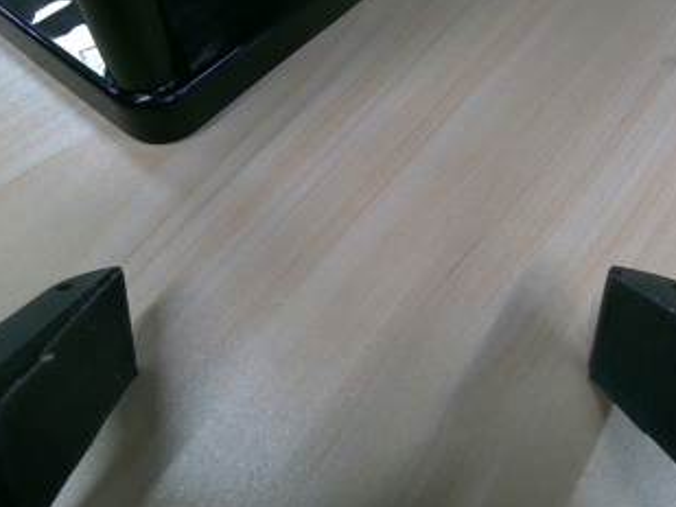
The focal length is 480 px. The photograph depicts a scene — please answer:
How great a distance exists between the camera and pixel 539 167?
4.85 inches

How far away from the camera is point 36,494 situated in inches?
2.29

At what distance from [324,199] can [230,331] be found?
3.9 cm

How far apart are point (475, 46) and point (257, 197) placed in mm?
82

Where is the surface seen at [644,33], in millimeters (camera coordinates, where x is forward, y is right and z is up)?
(148, 93, 67)

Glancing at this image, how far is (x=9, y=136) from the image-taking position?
0.119 m

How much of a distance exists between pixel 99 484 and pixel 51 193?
0.068m

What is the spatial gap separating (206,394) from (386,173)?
6.7cm

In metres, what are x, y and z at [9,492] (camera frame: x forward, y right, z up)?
(0.054, -0.039, -0.028)

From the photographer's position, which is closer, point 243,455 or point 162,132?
point 243,455

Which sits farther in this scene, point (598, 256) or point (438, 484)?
point (598, 256)

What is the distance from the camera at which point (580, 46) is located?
0.144 m

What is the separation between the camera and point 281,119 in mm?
126

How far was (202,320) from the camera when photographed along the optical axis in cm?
10.0

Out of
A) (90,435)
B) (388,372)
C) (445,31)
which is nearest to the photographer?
(90,435)

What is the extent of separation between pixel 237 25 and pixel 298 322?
80 millimetres

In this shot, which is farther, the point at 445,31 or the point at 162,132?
the point at 445,31

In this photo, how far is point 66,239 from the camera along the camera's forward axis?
0.351 feet

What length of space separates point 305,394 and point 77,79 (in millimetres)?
97

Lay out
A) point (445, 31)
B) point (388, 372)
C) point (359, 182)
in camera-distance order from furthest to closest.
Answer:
point (445, 31) > point (359, 182) > point (388, 372)

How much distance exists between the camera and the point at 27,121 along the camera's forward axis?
0.399ft

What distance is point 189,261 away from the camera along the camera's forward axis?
0.106 metres

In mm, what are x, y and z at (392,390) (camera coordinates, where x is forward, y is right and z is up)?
(96, 11, -27)
